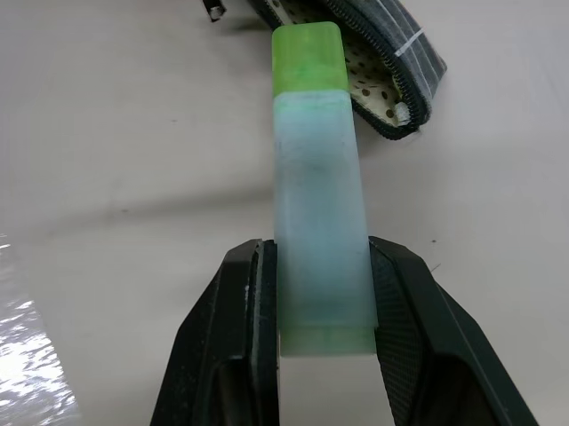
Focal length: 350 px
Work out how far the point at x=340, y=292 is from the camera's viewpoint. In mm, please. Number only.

82

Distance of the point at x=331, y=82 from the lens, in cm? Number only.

10.8

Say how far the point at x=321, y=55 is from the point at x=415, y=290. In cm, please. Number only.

8.1

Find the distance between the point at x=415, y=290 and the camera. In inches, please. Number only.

2.6

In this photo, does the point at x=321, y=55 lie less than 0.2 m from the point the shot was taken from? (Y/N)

Y

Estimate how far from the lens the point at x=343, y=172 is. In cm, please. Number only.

9.6

